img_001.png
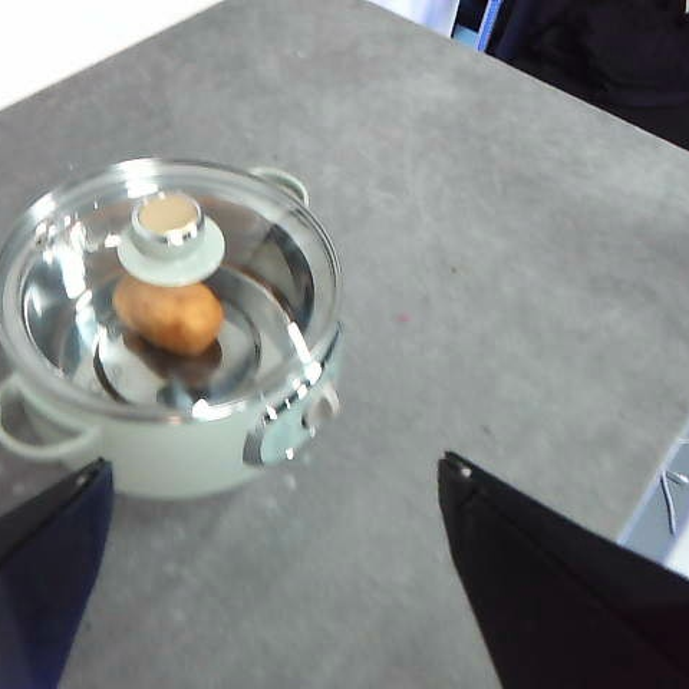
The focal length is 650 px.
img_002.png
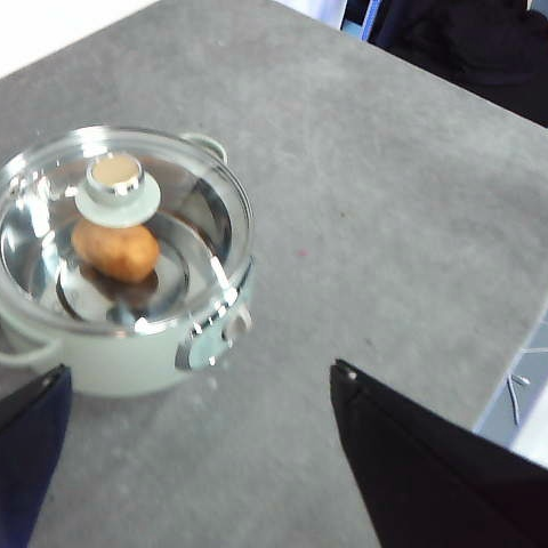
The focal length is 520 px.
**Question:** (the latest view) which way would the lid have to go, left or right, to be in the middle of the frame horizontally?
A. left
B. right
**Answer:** B.

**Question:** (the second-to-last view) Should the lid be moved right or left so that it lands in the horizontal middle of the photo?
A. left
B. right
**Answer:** B.

